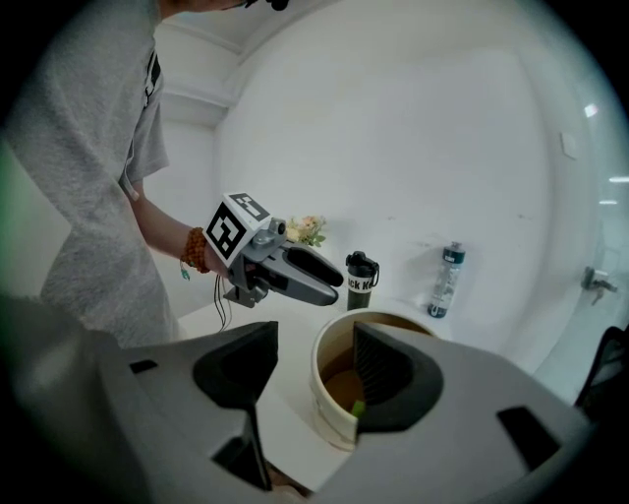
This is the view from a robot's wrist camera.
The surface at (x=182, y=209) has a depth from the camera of 108.9 centimetres.
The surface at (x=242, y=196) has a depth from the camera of 19.0 centimetres.
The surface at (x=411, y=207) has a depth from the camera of 44.6 centimetres.
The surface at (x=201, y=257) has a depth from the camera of 19.8 centimetres.
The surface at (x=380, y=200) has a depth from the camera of 49.9 centimetres.
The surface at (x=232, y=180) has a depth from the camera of 101.3 centimetres.
